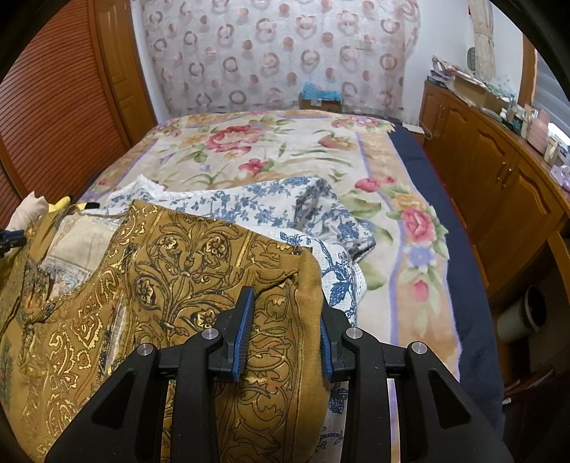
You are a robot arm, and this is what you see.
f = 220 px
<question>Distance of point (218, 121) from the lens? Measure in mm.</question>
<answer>Estimated at 1055 mm.</answer>
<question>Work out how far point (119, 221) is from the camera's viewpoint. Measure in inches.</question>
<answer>Approximately 6.8 in.</answer>
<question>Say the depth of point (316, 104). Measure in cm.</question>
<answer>Somewhere near 135.7 cm.</answer>
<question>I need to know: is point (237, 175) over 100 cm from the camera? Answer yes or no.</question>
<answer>no</answer>
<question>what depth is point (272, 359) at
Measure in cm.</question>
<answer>Somewhere near 9.1 cm.</answer>
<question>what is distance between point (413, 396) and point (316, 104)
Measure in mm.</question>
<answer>Roughly 1662 mm in a straight line.</answer>
